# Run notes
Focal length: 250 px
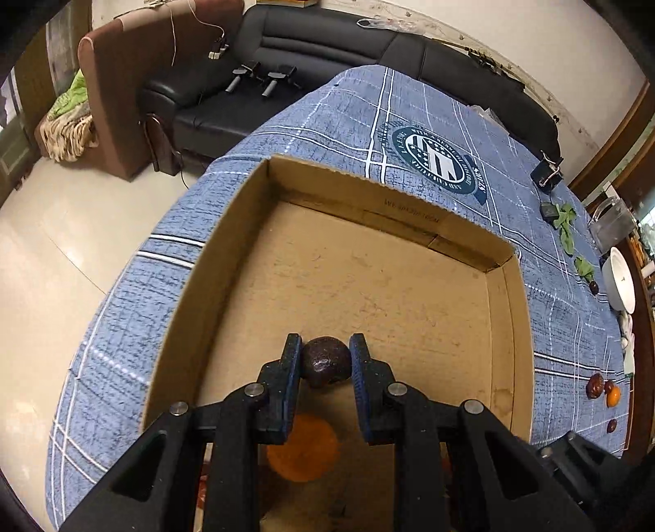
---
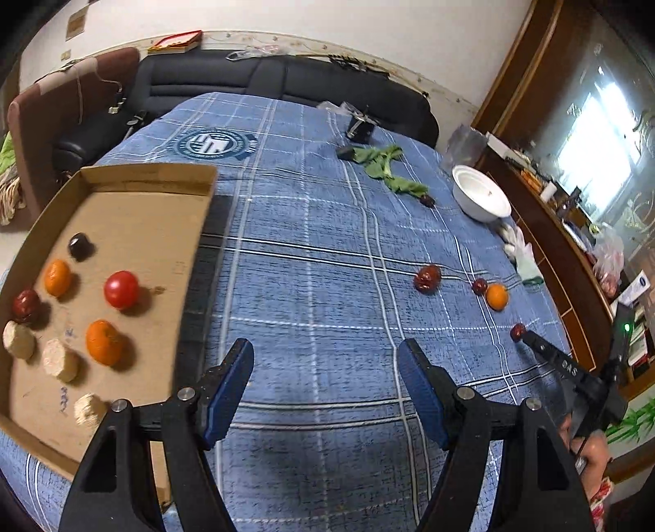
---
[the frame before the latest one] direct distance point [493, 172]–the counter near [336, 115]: 243 millimeters
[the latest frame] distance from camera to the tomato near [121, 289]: 140 millimeters
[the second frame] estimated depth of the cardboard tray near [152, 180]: 227 millimeters
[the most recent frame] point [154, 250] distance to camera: 194 millimeters
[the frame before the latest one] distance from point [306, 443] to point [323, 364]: 38 millimeters
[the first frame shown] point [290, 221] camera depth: 162 millimeters
